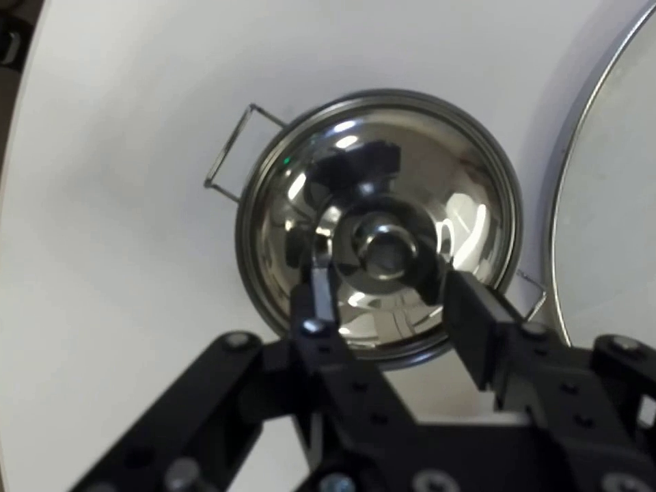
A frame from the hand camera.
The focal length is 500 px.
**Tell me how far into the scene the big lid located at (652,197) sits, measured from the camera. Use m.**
0.220 metres

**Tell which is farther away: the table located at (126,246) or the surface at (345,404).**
the table located at (126,246)

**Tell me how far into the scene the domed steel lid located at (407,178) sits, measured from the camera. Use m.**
0.177 metres

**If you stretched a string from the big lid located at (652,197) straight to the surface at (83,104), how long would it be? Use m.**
0.238 metres

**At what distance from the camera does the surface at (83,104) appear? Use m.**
0.195 metres

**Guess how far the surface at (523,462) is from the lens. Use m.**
0.089 metres

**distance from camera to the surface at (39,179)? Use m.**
0.201 metres

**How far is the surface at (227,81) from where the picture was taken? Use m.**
0.197 metres

